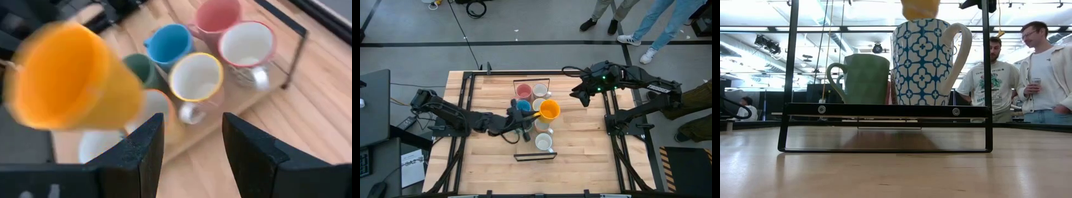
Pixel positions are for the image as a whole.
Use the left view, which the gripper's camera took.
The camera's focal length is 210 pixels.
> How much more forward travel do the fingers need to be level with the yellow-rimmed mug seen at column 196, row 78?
Around 0.251 m
